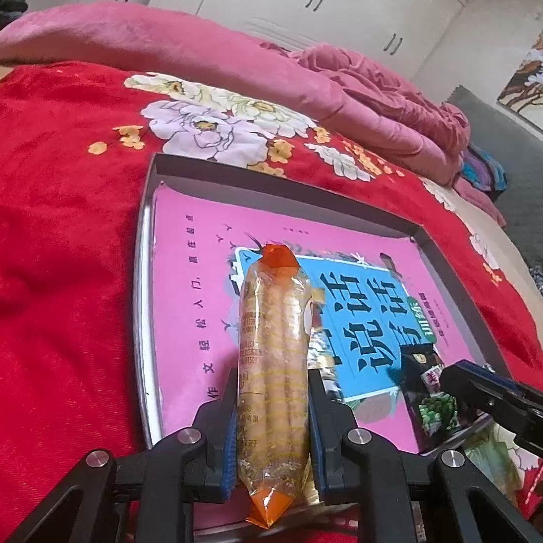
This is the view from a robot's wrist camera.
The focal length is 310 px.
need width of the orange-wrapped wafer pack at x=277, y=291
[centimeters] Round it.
2
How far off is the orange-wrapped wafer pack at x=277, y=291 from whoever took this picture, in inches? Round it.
4
